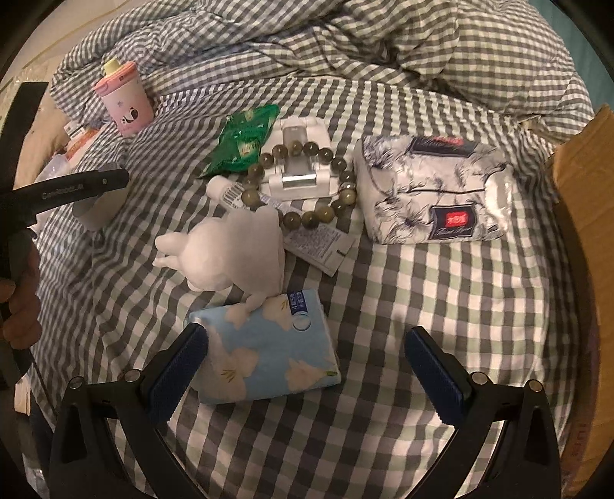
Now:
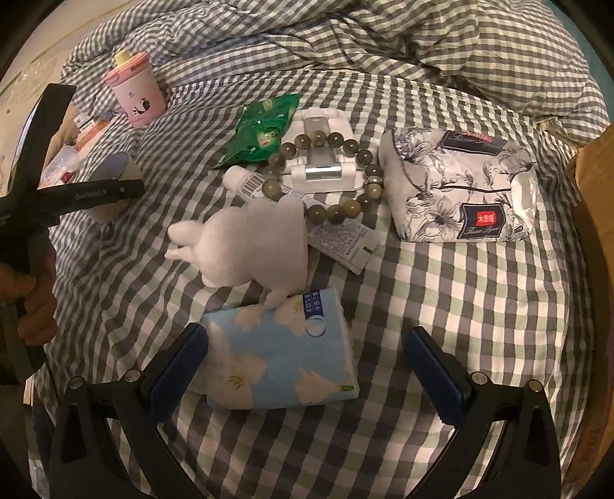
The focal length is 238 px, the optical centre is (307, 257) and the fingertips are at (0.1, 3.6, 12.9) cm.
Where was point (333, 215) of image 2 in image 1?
[307, 220]
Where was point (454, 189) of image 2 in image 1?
[422, 192]
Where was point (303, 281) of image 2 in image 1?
[280, 284]
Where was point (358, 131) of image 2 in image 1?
[335, 139]
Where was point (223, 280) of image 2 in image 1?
[207, 285]
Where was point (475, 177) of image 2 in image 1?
[445, 180]
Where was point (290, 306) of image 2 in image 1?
[276, 304]
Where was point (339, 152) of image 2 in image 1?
[315, 160]
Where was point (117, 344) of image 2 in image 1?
[110, 346]
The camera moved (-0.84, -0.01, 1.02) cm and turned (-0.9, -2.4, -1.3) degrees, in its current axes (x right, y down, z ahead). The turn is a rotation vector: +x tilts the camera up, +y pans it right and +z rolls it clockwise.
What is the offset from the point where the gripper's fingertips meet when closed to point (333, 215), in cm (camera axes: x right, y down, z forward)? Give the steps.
Same point in image 1: (307, 220)
Lens distortion: small
Without the rotation = (307, 220) rotated by (0.9, 2.4, 1.3) degrees = (318, 216)
Disparity in x = 318 - 333 = -15 px
Pixels from centre = 318 - 307 = 11 px
Depth = (focal length * move right - pixels from centre * move ahead) / disparity = (238 * (-0.84) - 11 * 1.02) / (-15) = (-199.92 - 11.22) / (-15) = -211.14 / (-15) = 14.1 cm
Right of the camera = (x - centre x) * depth / focal length = (333 - 307) * 14.1 / 238 = 1.5 cm
Down from the camera = (y - centre y) * depth / focal length = (215 - 257) * 14.1 / 238 = -2.5 cm
Offset = (right, down, depth) - fingertips = (1.5, -2.5, 14.1) - (0.1, 3.6, 12.9) = (1.4, -6.1, 1.2) cm
If I closed now, would that point be between the fingertips? no
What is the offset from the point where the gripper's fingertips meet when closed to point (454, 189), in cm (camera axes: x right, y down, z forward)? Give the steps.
Same point in image 1: (422, 192)
Lens distortion: too large to triangulate
Depth by eye: about 11.1 cm
Right of the camera: about 8.3 cm
Down from the camera: about -3.8 cm
Offset = (right, down, depth) - fingertips = (8.3, -3.8, 11.1) - (0.1, 3.6, 12.9) = (8.2, -7.4, -1.8) cm
If I closed now, would that point be between the fingertips? no
